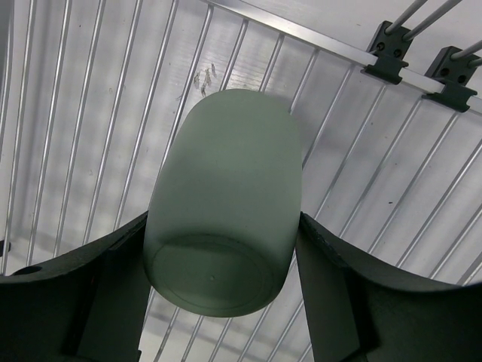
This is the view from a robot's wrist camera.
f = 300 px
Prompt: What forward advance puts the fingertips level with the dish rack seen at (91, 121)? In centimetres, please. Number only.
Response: 12.9

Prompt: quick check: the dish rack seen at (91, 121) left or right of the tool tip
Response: left

